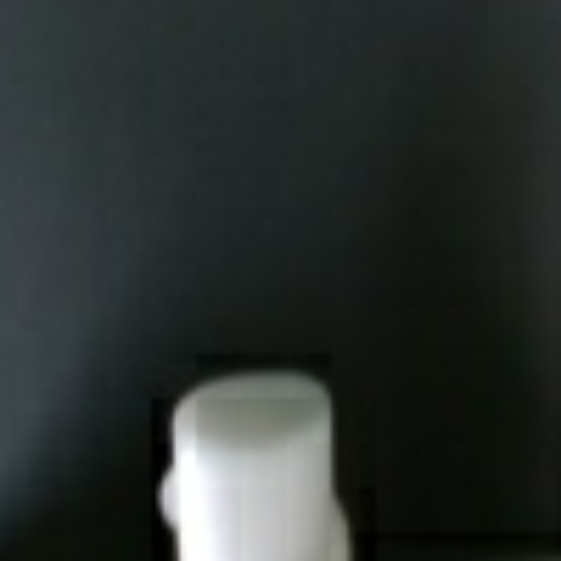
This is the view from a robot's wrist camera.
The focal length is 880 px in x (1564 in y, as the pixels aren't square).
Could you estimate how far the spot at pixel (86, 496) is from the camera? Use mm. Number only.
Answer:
146
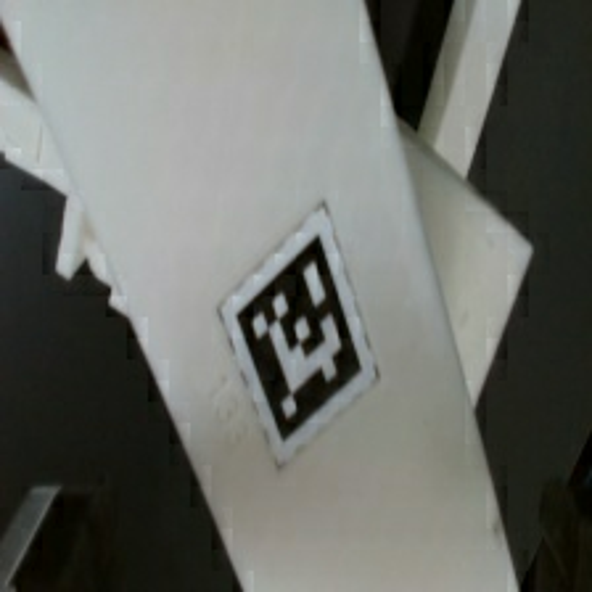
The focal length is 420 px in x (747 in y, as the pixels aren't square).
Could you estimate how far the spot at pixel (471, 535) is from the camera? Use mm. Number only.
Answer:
95
